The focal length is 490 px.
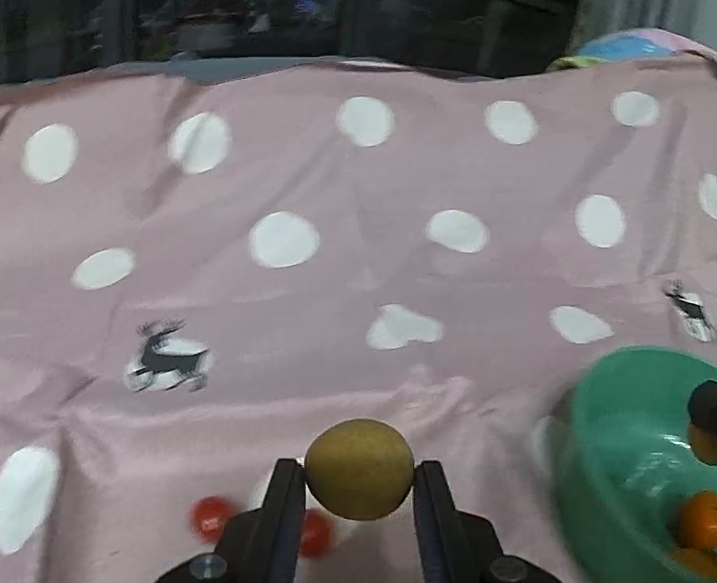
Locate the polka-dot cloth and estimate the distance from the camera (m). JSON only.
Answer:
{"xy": [202, 277], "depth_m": 0.461}

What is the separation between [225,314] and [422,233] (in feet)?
0.787

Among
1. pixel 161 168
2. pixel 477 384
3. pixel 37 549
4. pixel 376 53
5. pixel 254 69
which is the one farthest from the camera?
pixel 376 53

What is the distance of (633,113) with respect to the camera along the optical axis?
1.920 ft

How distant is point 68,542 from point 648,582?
312mm

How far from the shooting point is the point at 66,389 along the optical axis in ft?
0.981

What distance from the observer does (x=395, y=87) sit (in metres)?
0.599

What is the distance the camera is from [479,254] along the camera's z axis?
1.750ft

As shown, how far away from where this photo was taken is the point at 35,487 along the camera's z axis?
225 millimetres

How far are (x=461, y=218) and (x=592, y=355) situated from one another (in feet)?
0.747

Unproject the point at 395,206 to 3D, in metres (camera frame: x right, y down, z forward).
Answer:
(0.041, -0.097, 0.554)

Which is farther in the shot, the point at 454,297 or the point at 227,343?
the point at 454,297

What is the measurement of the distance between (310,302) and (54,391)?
23.6 cm

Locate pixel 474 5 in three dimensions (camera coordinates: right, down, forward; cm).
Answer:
(33.0, -85.0, 123.8)

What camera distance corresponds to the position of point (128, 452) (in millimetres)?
275

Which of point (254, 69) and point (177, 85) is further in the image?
point (254, 69)

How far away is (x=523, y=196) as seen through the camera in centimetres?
58.4

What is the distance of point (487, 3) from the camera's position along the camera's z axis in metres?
1.280
